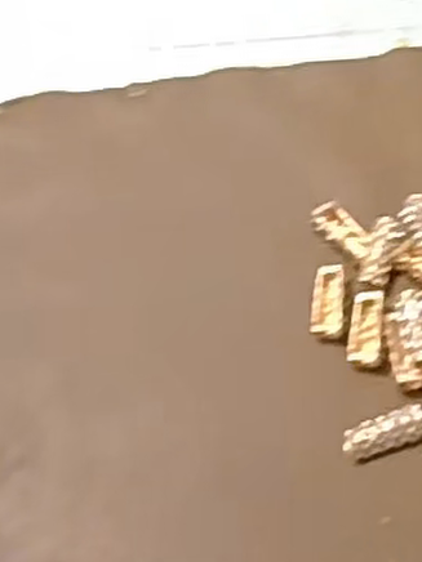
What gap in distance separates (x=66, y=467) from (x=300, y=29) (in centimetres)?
28.7

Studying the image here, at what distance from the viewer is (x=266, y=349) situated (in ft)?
1.42

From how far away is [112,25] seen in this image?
56.7 centimetres

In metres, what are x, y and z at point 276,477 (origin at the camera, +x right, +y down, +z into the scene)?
(0.029, 0.084, 0.402)

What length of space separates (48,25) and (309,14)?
0.532 ft

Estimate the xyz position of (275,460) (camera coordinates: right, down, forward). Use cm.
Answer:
(2.8, 7.7, 40.6)

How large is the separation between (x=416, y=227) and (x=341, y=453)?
0.12 meters

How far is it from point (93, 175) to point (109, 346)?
0.10 metres

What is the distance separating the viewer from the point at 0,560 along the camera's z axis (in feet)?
1.33

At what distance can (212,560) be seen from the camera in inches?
15.50

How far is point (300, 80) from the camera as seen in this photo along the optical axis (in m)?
0.52

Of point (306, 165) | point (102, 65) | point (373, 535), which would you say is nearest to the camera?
point (373, 535)

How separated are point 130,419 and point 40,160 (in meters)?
0.16

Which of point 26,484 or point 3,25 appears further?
point 3,25

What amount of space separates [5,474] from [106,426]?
1.86 inches

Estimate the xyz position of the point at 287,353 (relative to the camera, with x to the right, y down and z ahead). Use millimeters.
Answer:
(35, 33, 429)

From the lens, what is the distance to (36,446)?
42.7cm

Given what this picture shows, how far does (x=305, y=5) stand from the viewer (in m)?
0.55

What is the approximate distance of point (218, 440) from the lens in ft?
1.37

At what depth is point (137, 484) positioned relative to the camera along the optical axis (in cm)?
41.3

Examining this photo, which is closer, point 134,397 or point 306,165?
point 134,397

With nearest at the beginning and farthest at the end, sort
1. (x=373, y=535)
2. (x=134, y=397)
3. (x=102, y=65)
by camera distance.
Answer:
(x=373, y=535) → (x=134, y=397) → (x=102, y=65)

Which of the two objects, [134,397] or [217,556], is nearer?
[217,556]
